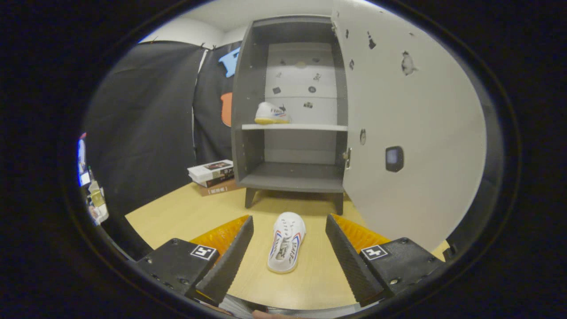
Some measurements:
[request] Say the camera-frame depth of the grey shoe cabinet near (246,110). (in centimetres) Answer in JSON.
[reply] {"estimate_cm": 46.6}
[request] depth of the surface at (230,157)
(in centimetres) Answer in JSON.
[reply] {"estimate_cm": 95.3}
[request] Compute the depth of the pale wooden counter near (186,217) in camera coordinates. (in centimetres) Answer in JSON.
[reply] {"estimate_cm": 40.5}
